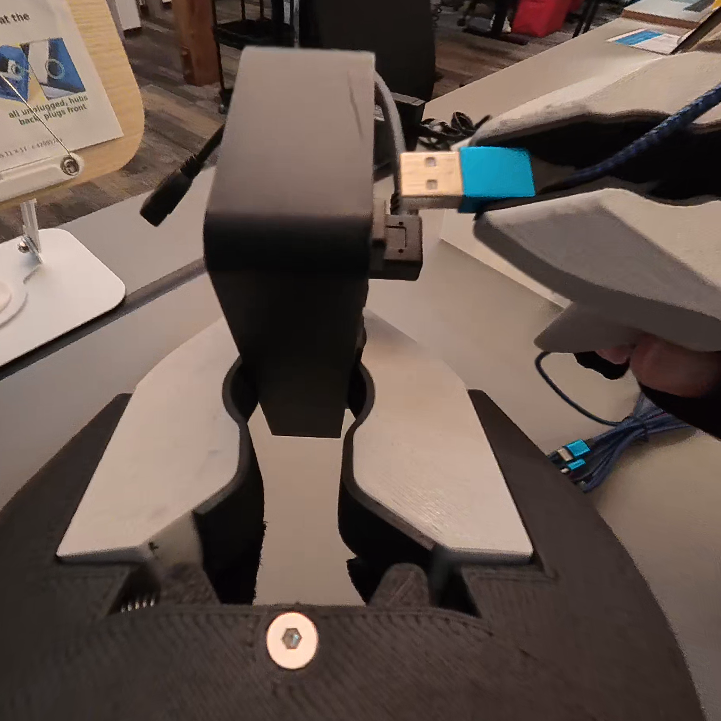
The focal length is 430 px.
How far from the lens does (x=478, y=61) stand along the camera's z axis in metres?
3.265

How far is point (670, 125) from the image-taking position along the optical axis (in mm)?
93

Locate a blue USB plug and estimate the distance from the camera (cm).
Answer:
(496, 177), 9.1 cm

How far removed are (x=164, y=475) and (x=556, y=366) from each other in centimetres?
37.6

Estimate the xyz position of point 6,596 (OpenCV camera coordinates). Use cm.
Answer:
(-4.8, 3.2, 5.3)

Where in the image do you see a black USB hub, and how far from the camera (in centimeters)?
[292,191], 5.9 centimeters

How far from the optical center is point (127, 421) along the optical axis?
0.080m

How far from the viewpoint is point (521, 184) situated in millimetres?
91

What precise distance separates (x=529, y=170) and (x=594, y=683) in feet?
0.281

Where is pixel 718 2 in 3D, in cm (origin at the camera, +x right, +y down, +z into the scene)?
(105.5, -109.1, 141.2)

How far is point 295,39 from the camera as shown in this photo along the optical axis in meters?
2.073

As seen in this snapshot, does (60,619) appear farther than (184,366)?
No

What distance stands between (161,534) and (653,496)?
0.348 m

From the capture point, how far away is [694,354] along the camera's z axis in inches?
4.53

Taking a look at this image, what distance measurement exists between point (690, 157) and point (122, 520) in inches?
5.39

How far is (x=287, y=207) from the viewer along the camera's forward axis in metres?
0.058

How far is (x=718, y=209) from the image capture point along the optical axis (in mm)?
91
